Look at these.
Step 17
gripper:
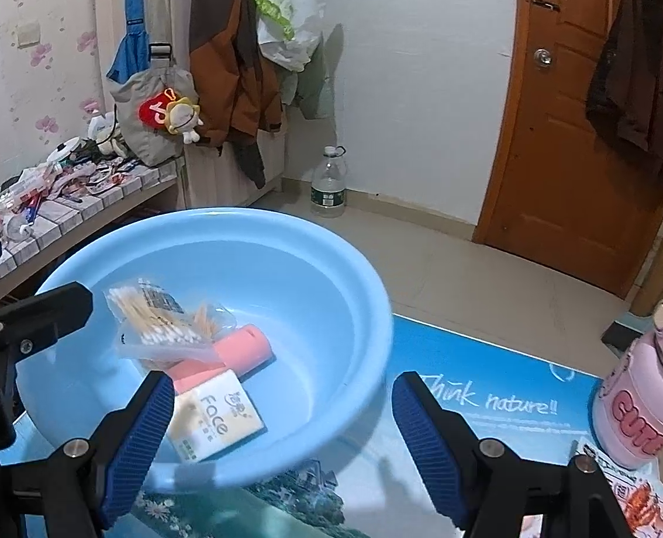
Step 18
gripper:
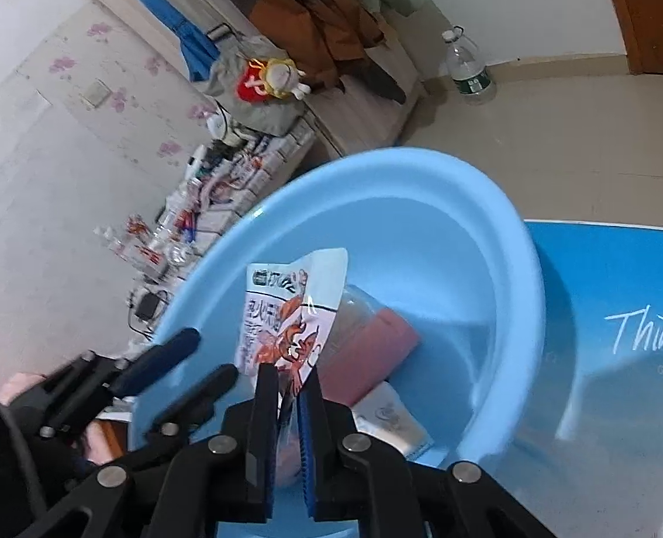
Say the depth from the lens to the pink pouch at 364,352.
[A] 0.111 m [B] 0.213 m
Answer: B
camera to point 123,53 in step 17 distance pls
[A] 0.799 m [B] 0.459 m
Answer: A
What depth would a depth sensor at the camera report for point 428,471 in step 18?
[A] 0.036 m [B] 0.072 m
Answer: B
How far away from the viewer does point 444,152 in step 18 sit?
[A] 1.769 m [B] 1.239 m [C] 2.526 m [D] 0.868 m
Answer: B
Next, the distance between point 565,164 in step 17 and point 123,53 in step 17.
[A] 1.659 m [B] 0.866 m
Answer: A
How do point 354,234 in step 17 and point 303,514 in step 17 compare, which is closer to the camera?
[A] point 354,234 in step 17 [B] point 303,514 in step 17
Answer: B
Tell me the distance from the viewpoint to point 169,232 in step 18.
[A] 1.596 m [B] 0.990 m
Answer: B
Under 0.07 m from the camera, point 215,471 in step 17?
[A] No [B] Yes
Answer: A
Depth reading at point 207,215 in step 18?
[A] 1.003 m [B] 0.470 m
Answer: A
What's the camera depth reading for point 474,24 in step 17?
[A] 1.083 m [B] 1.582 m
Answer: A
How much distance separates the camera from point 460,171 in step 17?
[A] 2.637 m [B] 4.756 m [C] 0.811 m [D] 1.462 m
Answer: D
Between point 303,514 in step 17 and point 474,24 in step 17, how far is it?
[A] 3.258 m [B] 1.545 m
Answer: B
